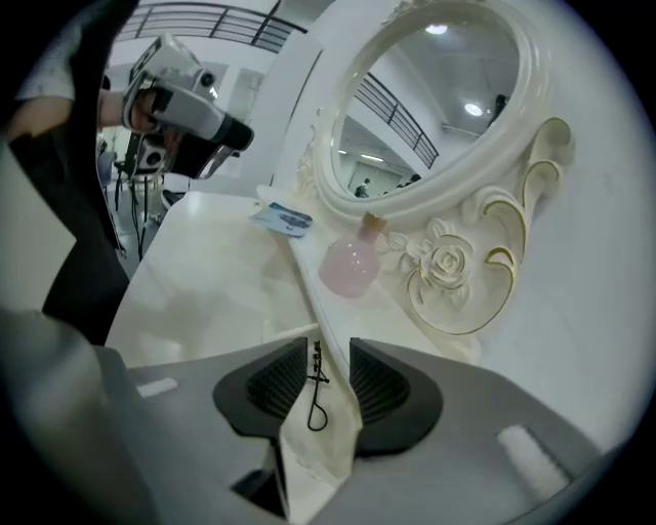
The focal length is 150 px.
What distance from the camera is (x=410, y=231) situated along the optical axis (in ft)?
0.689

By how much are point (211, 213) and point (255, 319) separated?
1.381 feet

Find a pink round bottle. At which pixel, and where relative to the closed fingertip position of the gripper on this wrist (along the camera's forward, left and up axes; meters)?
[351,266], offset (0.083, -0.034, 0.048)

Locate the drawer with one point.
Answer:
[326,451]

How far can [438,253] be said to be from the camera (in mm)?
163

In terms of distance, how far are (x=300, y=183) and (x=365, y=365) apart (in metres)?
0.540

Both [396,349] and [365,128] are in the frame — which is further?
[365,128]

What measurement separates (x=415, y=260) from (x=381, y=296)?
7.3cm

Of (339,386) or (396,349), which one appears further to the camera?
(339,386)

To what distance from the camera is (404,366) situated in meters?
0.064

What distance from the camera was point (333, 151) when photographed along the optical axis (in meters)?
0.397

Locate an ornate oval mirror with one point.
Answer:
[436, 112]

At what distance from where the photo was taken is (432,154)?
11.041 feet

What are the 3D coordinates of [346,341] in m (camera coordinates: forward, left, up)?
(0.148, -0.019, -0.082)

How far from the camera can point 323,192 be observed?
0.371 metres

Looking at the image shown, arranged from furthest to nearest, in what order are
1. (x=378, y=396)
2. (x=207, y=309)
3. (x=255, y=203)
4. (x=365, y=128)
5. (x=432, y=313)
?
(x=365, y=128)
(x=255, y=203)
(x=207, y=309)
(x=432, y=313)
(x=378, y=396)

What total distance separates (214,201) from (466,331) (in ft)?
2.566

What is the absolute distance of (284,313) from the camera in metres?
0.250

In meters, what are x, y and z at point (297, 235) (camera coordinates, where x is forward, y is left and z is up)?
(0.285, 0.058, 0.050)

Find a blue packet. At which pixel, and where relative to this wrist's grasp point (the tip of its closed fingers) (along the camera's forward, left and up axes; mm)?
(281, 219), offset (208, 93, 143)

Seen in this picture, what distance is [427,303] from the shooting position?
18.3cm
